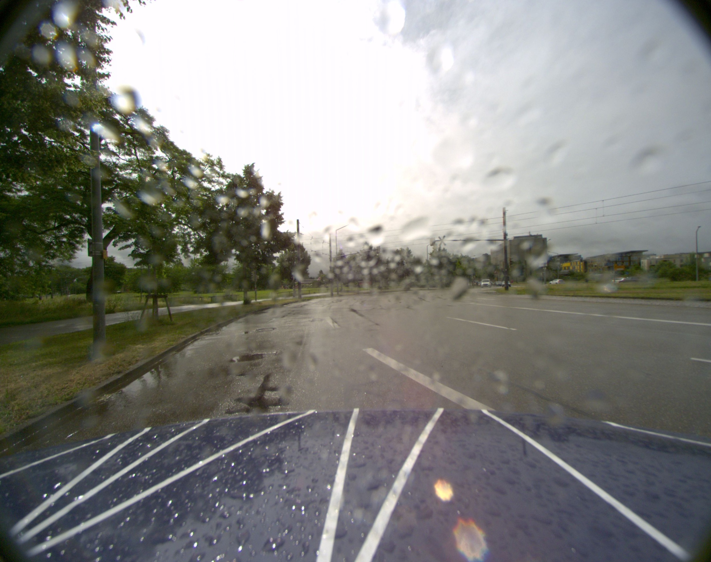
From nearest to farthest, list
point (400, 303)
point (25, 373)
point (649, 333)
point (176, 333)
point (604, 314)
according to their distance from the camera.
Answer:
point (25, 373)
point (649, 333)
point (176, 333)
point (604, 314)
point (400, 303)

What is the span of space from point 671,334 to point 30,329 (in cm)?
2202

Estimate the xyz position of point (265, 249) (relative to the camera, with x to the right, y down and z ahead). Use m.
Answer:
(-7.41, -2.81, 20.33)

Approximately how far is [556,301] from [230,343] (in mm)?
16510

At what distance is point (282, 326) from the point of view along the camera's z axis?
33.5 ft

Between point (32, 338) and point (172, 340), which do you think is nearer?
point (172, 340)

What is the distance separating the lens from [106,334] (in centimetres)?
882

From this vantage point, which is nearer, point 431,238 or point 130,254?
point 130,254

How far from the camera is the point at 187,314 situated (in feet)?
49.5

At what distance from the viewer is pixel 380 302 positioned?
777 inches

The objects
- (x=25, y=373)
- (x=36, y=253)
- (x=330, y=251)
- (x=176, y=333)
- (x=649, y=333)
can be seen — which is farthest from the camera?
(x=330, y=251)

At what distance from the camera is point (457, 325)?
8.55 m

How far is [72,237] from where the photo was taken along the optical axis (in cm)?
1737

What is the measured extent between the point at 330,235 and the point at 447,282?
156 feet

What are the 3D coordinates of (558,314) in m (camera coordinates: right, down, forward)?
(7.85, 1.21, 9.73)

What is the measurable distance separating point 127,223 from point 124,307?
1112cm

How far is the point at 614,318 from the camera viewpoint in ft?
28.3

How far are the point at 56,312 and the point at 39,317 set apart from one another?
136cm

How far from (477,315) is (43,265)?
30935 mm

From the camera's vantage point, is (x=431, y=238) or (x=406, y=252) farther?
(x=406, y=252)

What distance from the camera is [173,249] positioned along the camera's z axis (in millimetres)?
9371

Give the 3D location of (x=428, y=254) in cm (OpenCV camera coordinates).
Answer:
(1554, -647, 5455)

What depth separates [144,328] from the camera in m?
9.34
